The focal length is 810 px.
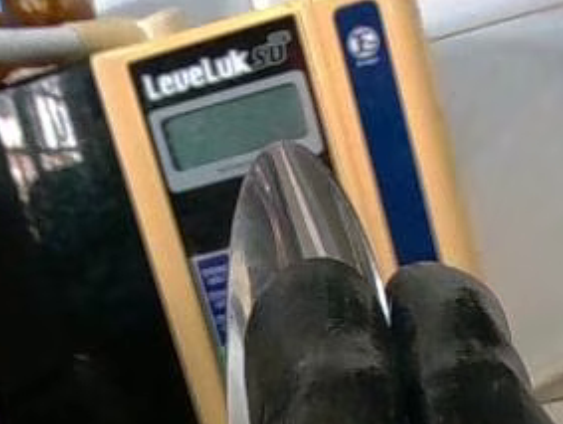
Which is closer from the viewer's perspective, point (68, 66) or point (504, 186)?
point (68, 66)

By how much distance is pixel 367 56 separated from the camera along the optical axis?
32.0 centimetres

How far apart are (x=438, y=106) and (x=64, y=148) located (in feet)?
0.512

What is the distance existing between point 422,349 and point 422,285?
1.6cm

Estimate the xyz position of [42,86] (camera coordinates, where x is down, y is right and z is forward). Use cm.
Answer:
(-5.2, -9.9, 34.3)

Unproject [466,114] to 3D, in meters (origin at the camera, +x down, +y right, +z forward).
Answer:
(-0.058, 0.112, 0.479)

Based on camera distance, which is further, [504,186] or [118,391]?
[504,186]

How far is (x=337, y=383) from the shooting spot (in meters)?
0.068

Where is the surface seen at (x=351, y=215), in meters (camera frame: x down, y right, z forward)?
(0.001, 0.011, 0.122)

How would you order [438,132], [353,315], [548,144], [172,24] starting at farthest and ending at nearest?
[548,144] > [172,24] > [438,132] > [353,315]

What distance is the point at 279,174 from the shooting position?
13.2cm

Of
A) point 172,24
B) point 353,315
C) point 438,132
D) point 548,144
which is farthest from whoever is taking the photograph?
point 548,144

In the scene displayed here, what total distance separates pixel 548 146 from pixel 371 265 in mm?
396

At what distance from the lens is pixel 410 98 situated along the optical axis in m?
0.319

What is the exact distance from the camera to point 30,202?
347 mm

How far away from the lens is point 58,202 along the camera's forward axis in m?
0.345

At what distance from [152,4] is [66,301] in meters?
0.230

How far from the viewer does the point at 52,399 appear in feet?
1.159

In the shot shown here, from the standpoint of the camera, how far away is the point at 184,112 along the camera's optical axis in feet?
1.086

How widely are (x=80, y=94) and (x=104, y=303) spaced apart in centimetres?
8.8

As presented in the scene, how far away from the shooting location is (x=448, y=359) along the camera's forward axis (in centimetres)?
7.3

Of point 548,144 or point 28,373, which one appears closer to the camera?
point 28,373

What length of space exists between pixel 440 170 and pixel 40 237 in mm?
172
